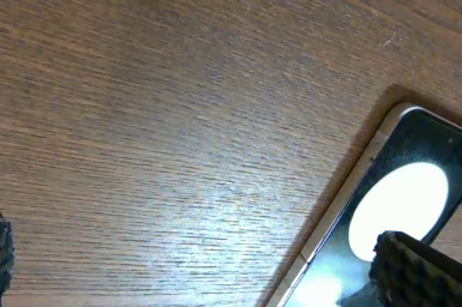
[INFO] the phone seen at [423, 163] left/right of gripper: right
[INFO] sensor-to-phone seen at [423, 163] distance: 0.178 meters
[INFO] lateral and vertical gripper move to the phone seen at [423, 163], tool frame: right 0.102 meters and down 0.028 meters
